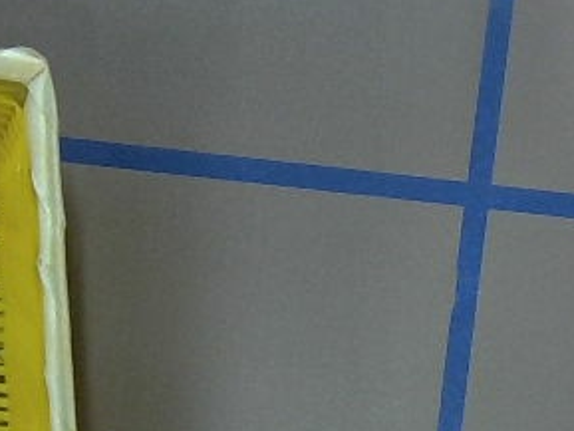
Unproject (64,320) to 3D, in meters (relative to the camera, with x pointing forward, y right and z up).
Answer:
(0.295, -0.071, -0.034)

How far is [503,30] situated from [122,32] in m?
0.155

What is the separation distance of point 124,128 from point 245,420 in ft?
0.421

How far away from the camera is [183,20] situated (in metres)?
0.375

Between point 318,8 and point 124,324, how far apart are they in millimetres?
151

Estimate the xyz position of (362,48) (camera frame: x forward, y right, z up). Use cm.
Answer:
(37.5, 3.1, 6.8)

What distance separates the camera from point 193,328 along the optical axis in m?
0.371

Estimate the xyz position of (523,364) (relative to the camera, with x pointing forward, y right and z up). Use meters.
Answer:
(0.374, 0.097, -0.061)

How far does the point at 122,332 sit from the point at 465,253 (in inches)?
5.65

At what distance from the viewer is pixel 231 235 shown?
1.222 ft

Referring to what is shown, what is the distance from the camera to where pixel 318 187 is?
374 millimetres

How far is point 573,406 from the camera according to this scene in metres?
0.374

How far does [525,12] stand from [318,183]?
11.0 centimetres

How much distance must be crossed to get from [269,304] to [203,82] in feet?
0.309

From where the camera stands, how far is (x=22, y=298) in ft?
1.050

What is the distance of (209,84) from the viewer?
37.4 centimetres

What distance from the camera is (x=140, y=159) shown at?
0.373m

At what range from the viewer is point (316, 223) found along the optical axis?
14.70 inches
